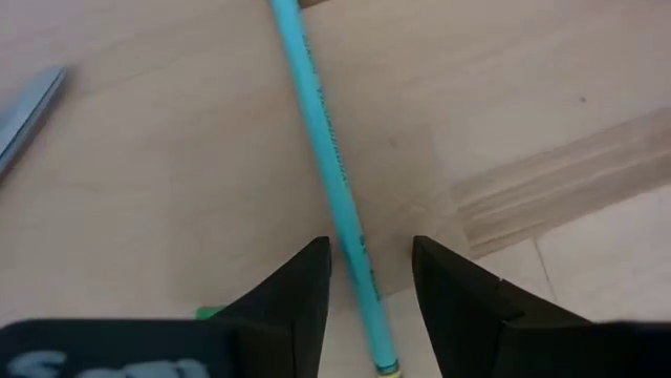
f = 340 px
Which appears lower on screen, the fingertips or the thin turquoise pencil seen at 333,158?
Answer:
In the picture, the fingertips appear lower than the thin turquoise pencil seen at 333,158.
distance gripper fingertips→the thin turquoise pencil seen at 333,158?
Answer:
3.1cm in a straight line.
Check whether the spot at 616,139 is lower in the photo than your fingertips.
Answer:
No.
